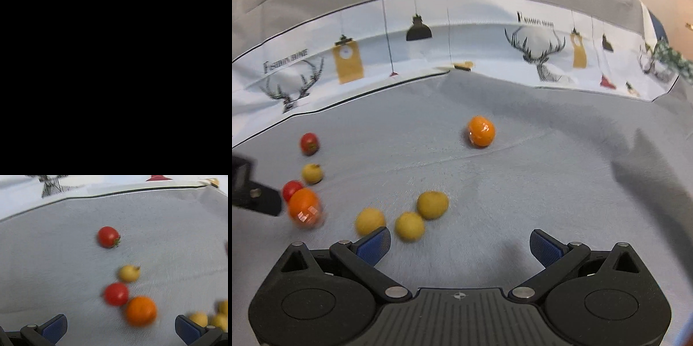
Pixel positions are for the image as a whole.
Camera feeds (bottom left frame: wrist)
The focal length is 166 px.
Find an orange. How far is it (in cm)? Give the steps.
Location: (141, 310)
Opposite edges: (124, 311), (157, 311)
Apparent size = 157 − 124 = 33 px
Physical size ≈ 3.8 cm
Distance from the camera = focal length × physical size ÷ apparent size = 166 × 3.8 ÷ 33 = 19.1 cm
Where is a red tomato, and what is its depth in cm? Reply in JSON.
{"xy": [116, 294], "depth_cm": 19.9}
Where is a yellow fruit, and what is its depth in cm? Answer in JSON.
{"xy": [128, 273], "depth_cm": 21.3}
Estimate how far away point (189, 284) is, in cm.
22.8
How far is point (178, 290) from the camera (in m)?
0.223
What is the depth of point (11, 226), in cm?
26.2
